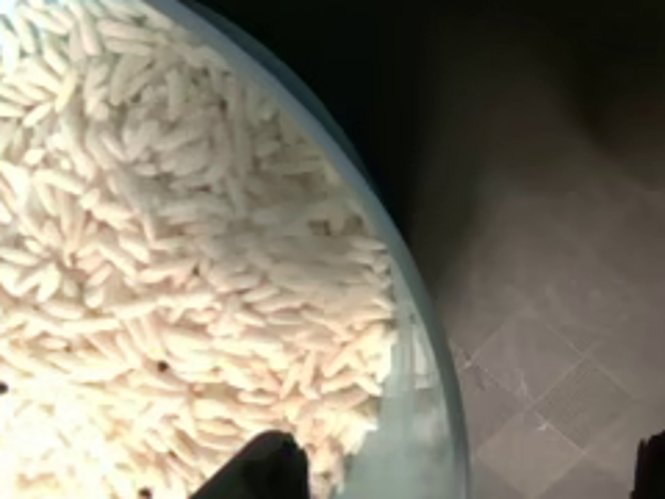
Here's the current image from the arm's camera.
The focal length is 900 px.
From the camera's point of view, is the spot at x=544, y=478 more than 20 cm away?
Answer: Nope
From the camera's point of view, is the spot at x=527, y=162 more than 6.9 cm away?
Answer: Yep
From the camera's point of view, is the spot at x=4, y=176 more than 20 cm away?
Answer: Nope
